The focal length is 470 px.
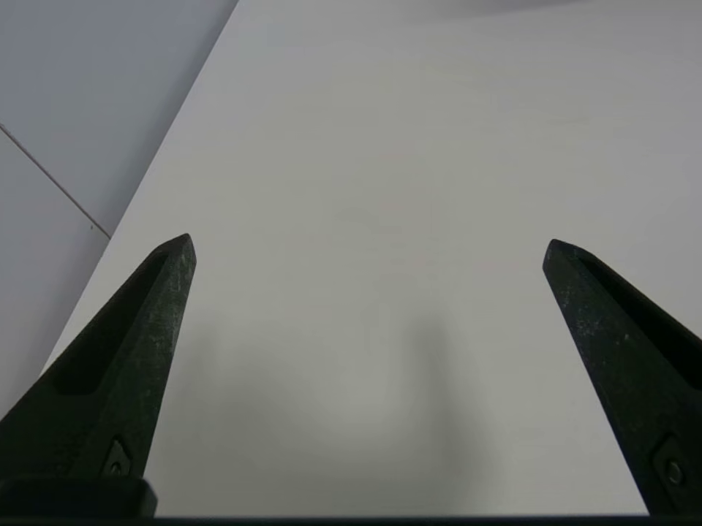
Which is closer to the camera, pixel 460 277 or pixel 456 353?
pixel 456 353

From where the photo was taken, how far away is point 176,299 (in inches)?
4.31

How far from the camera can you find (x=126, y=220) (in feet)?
0.99

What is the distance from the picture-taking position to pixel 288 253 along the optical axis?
0.25 meters

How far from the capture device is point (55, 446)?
6.4 centimetres

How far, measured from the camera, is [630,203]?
224mm

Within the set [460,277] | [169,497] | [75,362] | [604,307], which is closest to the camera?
[75,362]

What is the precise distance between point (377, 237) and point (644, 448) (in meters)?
0.17

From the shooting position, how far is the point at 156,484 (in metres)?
0.19

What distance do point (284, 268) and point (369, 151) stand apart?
9.3 centimetres

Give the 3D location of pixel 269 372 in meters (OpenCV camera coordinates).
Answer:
(-0.037, 0.050, 0.214)

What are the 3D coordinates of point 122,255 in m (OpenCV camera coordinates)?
(-0.140, -0.005, 0.282)

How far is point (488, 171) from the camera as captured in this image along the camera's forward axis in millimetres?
256

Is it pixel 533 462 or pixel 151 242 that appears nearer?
pixel 533 462

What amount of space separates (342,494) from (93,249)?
0.22 meters

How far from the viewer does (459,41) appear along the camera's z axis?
1.097 ft

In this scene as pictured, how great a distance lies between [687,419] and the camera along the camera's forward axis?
7.5cm

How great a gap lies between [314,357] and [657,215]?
0.17 metres

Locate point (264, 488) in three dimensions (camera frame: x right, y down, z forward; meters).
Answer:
(-0.034, 0.089, 0.183)

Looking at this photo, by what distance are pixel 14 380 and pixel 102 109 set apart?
0.17 m

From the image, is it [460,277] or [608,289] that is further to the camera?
[460,277]

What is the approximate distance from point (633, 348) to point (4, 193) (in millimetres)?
281

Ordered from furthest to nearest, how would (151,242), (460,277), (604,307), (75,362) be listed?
(151,242) > (460,277) > (604,307) > (75,362)
